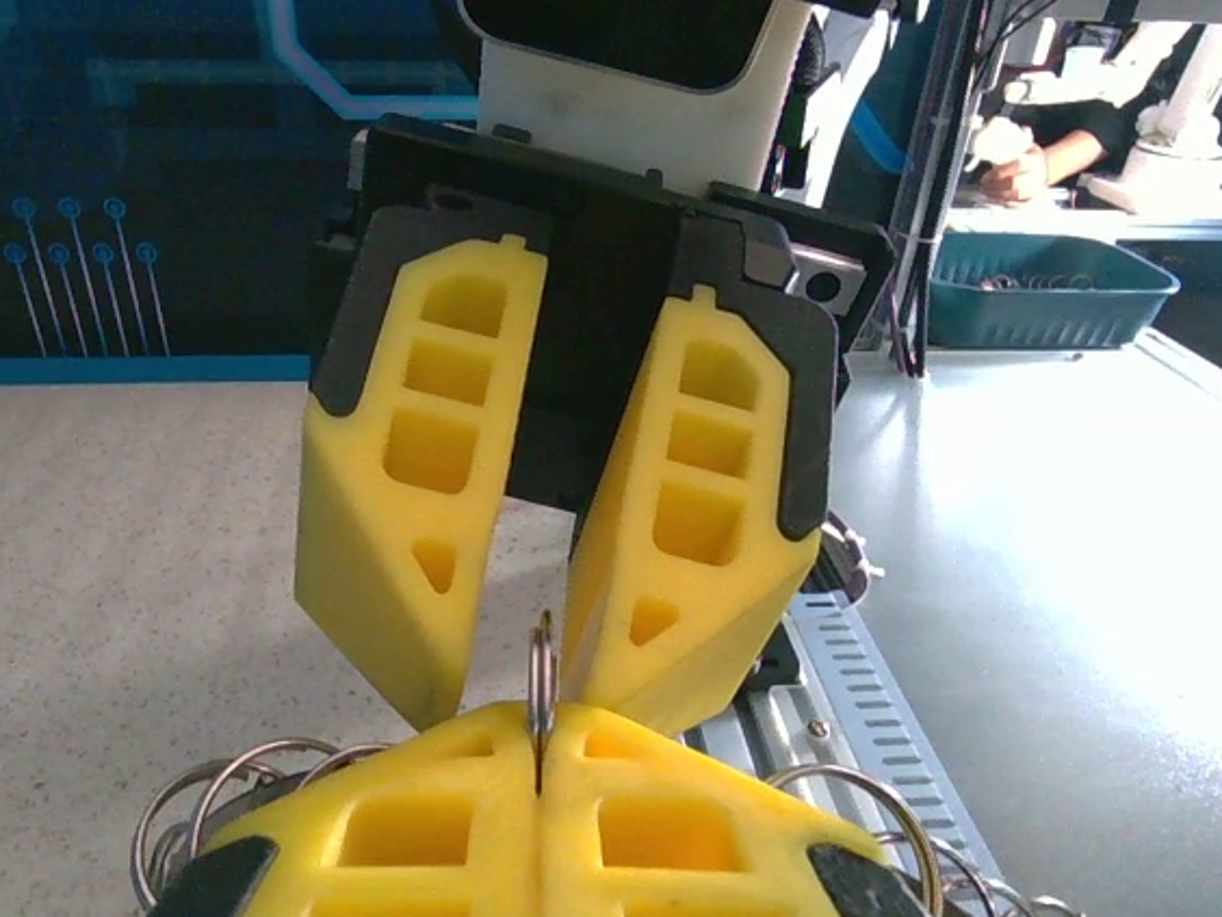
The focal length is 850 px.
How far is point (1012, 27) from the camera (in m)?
0.62
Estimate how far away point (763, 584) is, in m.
0.10
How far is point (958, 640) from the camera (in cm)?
46.8
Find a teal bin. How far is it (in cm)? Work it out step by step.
Pixel: (1008, 291)
Opposite edges: (930, 291), (1175, 291)
Size in the image = 1175 − 930 = 245 px
Physical size ≈ 22.6 cm
Distance = focal length × physical size / size in the image = 850 × 22.6 / 245 = 78.4 cm
